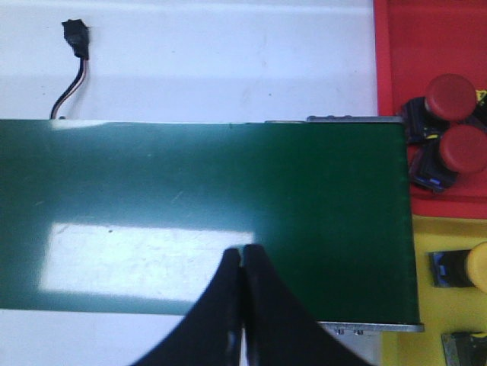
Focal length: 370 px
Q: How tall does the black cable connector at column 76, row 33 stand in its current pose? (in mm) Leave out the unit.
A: 17
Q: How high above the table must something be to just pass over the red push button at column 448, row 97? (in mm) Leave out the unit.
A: 79
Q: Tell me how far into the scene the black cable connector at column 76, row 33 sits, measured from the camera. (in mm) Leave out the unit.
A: 382
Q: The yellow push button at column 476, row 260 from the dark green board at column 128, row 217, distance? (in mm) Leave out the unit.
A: 251
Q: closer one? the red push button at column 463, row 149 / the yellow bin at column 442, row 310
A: red push button
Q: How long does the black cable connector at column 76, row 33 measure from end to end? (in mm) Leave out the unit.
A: 37
